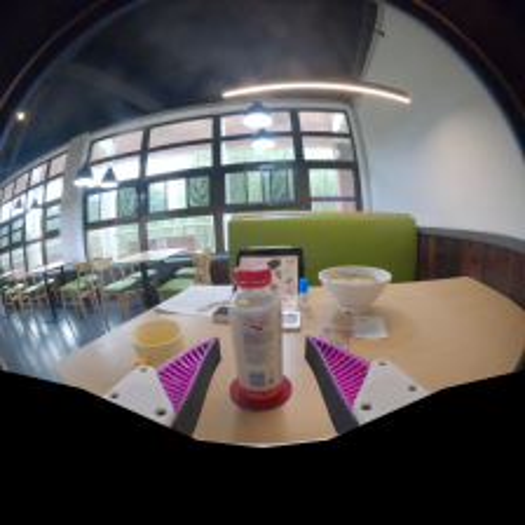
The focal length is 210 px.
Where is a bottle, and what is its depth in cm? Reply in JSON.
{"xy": [256, 333], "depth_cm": 19.5}
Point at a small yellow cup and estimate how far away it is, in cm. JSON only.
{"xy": [158, 338], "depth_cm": 29.4}
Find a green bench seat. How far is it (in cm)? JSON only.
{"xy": [329, 242], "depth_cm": 123.3}
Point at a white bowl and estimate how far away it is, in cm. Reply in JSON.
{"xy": [355, 289], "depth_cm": 42.1}
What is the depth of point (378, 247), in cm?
116.5
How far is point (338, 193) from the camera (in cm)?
279.2
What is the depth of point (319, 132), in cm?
257.2
